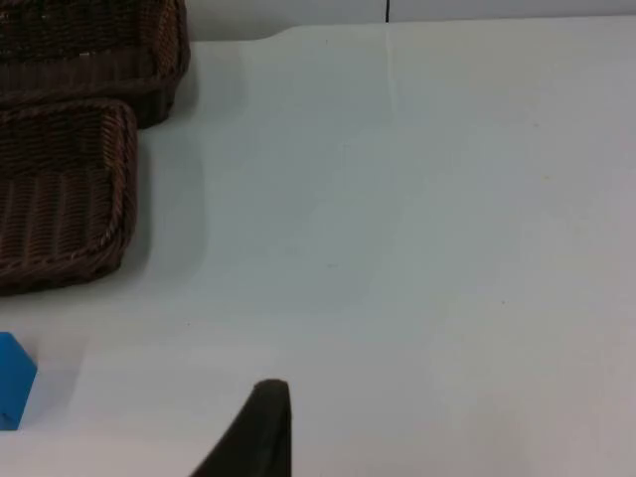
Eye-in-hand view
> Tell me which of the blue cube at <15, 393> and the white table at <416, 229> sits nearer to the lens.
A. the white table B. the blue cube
B
